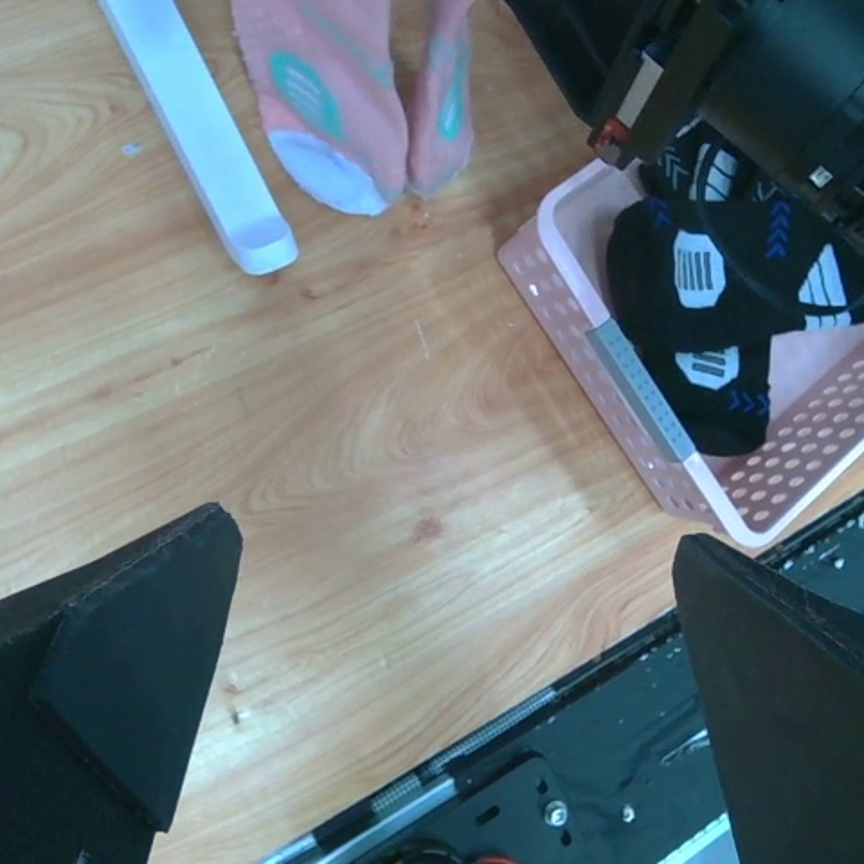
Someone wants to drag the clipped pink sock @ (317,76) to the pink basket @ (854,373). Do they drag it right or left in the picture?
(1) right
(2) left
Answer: (1) right
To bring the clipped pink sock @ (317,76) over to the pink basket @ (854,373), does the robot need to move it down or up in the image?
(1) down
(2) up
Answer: (1) down
